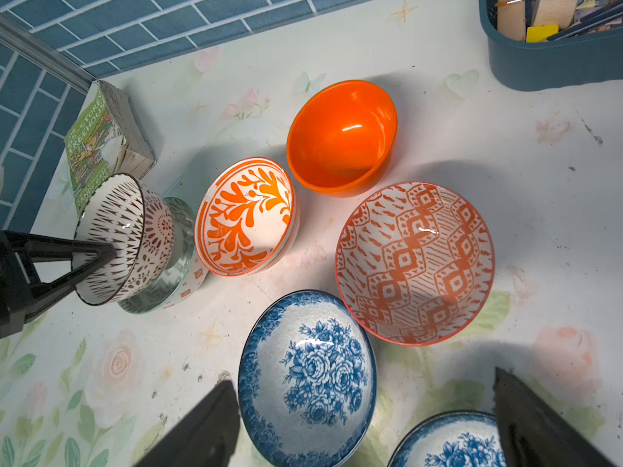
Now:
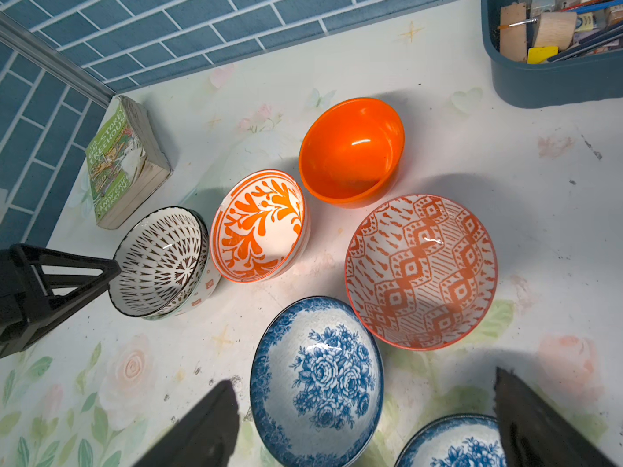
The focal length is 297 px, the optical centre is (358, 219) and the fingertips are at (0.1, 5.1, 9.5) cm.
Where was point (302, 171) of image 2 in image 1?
[290, 159]
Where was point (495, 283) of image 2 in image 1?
[492, 274]
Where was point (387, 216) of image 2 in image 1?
[380, 205]
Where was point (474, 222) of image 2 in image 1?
[470, 211]
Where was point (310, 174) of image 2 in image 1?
[299, 162]
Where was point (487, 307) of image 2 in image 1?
[484, 299]
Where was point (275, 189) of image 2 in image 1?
[263, 178]
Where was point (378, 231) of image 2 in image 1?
[370, 221]
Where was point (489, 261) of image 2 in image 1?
[486, 251]
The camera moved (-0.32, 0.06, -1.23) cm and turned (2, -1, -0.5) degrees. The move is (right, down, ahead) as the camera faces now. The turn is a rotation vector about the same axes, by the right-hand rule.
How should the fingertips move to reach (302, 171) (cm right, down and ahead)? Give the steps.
Match in image 1: (290, 159)
Lens distortion: small
Without the rotation = (290, 159) rotated by (-2, 1, 0.5) degrees = (296, 169)
Shift in x = 296 - 302 = -6 px, too small to triangulate
Depth by eye ~ 30.3 cm
Right of the camera ~ -5.7 cm
Down from the camera ~ -4.5 cm
Offset = (right, down, depth) - fingertips = (-5.7, -4.5, 30.3) - (0.1, 5.1, 9.5) = (-5.8, -9.6, 20.8) cm
Between the fingers? no
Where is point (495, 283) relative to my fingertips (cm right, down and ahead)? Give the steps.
Match in image 1: (492, 274)
Lens distortion: small
Without the rotation = (492, 274) rotated by (-2, 1, 0.5) degrees = (499, 287)
Shift in x = 499 - 495 = 4 px, too small to triangulate
Depth by eye ~ 21.2 cm
Right of the camera ~ 9.7 cm
Down from the camera ~ 4.3 cm
Offset = (right, down, depth) - fingertips = (9.7, 4.3, 21.2) - (0.1, 5.1, 9.5) = (9.6, -0.8, 11.7) cm
Between the fingers? no
